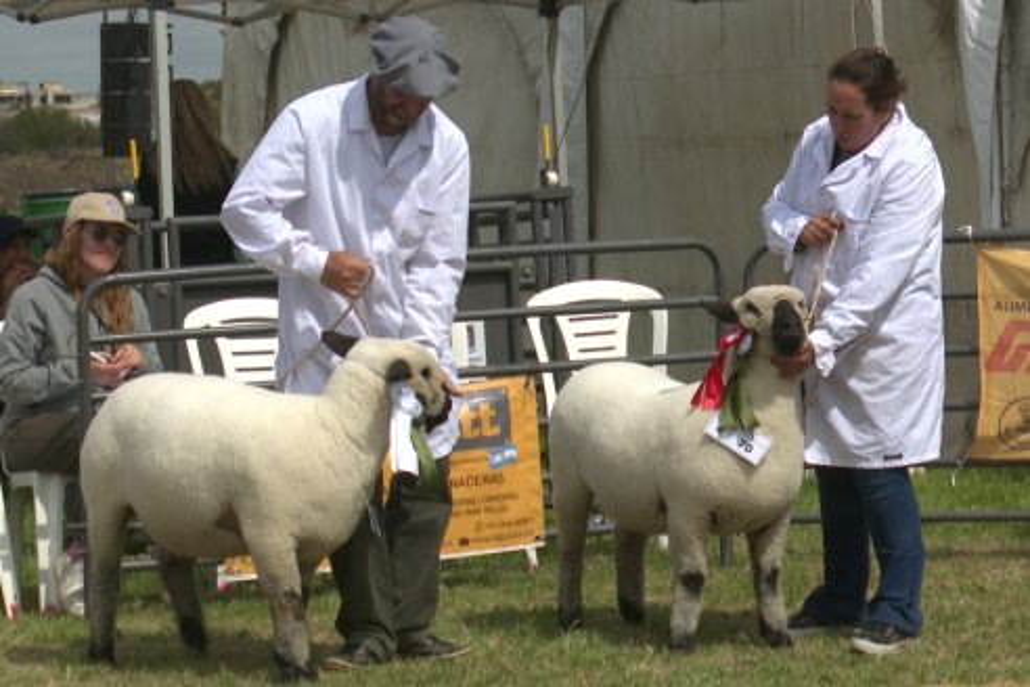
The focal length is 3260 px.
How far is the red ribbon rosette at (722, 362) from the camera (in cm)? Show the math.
Opposite edges: (742, 327), (702, 409)
Real span ≈ 29.4 cm
Span in pixels = √((742 - 702)² + (409 - 327)²) = 91 px
Depth = focal length · real span / span in pixels = 3260 · 29.4 / 91 = 1053.2 cm
